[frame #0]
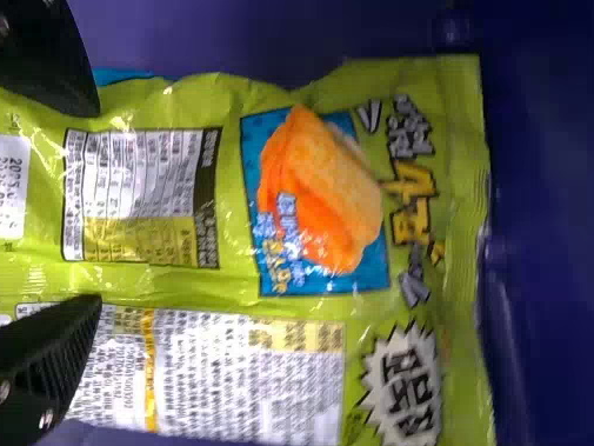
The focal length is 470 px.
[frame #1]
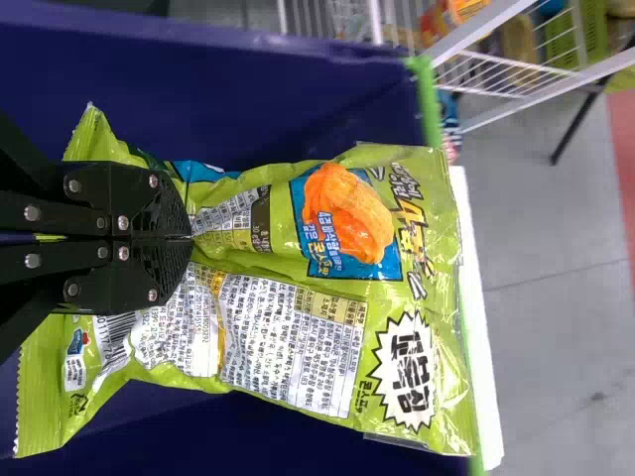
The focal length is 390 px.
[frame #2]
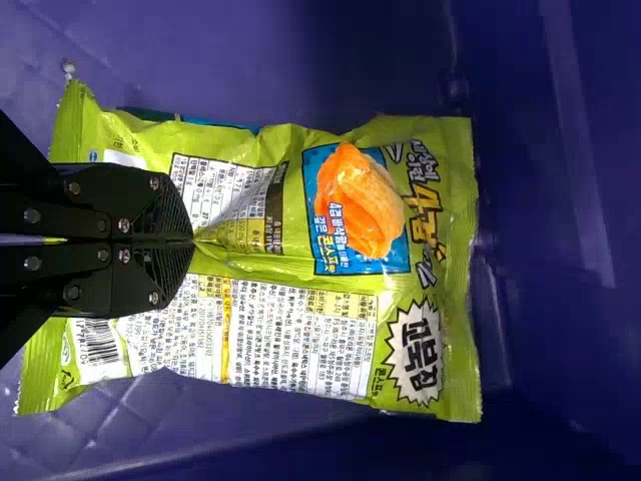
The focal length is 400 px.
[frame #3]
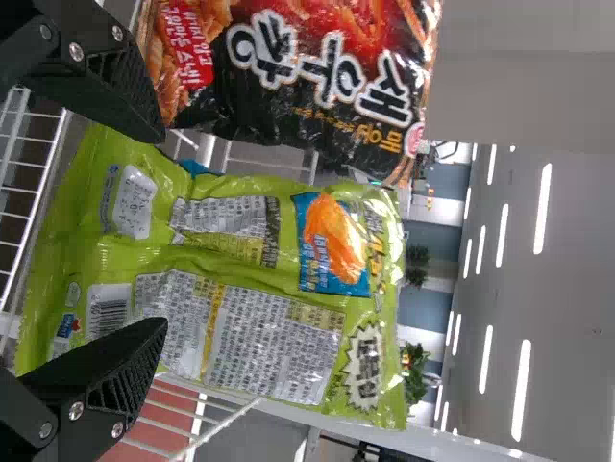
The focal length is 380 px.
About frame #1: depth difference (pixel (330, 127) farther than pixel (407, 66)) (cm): 9
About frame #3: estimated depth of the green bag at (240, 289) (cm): 22
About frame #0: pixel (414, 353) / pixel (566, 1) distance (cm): 13
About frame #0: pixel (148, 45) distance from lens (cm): 20
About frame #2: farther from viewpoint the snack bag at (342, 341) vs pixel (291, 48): pixel (291, 48)
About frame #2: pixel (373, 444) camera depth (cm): 22
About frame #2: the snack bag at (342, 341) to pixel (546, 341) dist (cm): 11
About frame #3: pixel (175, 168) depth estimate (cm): 23
